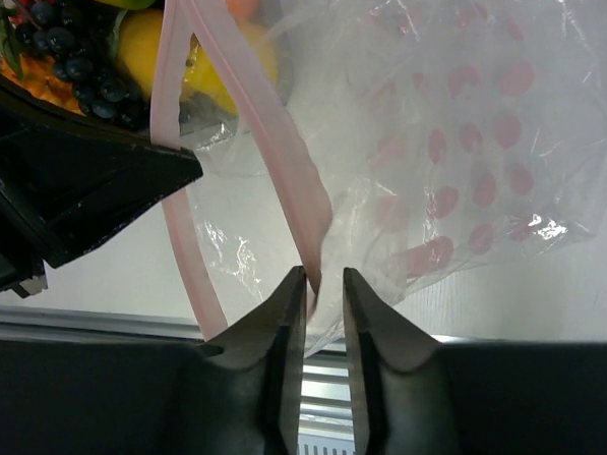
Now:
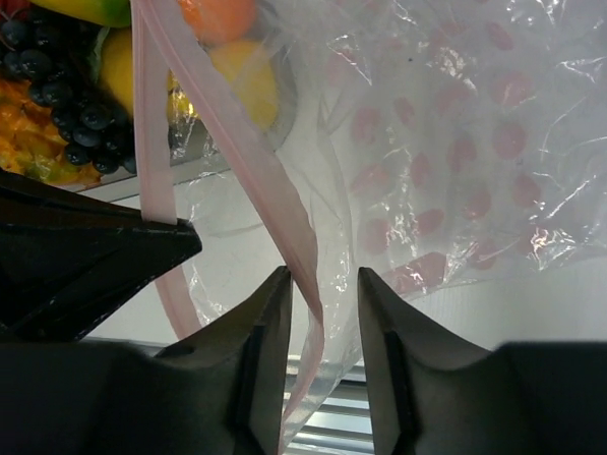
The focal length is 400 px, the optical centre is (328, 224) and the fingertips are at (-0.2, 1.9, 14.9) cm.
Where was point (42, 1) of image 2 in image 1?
out of view
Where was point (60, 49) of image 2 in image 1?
[82, 29]
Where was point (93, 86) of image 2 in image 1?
[110, 63]
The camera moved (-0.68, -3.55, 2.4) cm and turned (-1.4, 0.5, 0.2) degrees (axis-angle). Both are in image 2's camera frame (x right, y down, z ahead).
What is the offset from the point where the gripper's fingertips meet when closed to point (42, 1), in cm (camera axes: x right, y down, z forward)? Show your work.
Match in image 1: out of view, so can't triangulate
Estimated depth ≈ 24.6 cm
Right of the camera ≈ -17.9 cm
Down from the camera ≈ -13.9 cm
From the fingertips = (right, down, depth) − fingertips = (-17.9, -13.9, 24.6) − (-0.2, 1.9, 14.9) = (-17.7, -15.8, 9.7) cm
Between the fingers? no
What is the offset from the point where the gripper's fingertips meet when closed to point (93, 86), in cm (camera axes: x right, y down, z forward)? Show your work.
Match in image 1: (110, 63)
Lens distortion: small
With the camera's turn undone = (110, 63) rotated by (1.4, -0.5, -0.2) degrees = (103, 51)
Shift in y = 51 − 86 = -35 px
Pixels from centre = 51 − 224 = -173 px
Depth = (focal length × move down − pixels from centre × move ahead) / shift = (400 × (-3.55) − (-173) × 2.4) / (-35) = (-1420 − (-415.2)) / (-35) = -1004.8 / (-35) = 28.7 cm
Right of the camera ≈ -17.2 cm
Down from the camera ≈ -10.0 cm
From the fingertips = (right, down, depth) − fingertips = (-17.2, -10.0, 28.7) − (-0.2, 1.9, 14.9) = (-17.0, -11.9, 13.8) cm
Between the fingers? no
